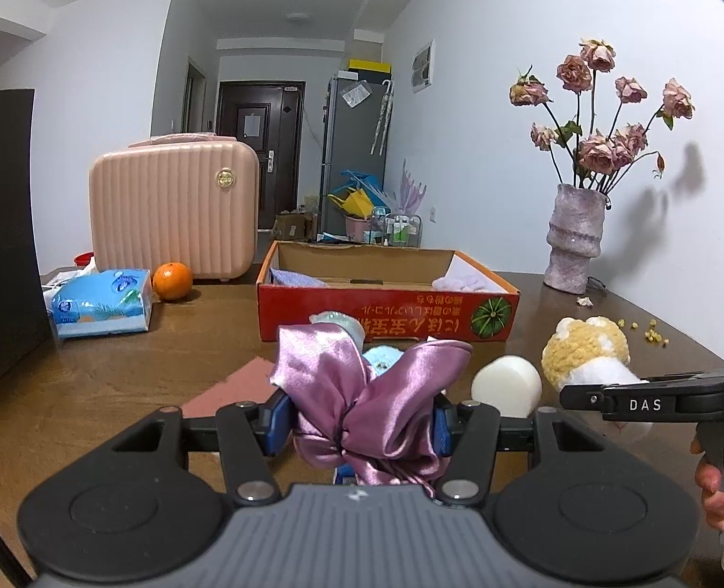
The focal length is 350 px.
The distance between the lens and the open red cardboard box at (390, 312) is 16 in.
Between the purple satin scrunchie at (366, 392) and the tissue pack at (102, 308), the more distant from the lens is the tissue pack.
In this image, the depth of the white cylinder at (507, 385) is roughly 11 in.
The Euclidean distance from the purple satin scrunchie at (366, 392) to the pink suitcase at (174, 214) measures 20 in.
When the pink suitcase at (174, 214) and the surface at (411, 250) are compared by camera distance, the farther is the surface at (411, 250).
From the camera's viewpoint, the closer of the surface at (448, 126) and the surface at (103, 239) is the surface at (103, 239).
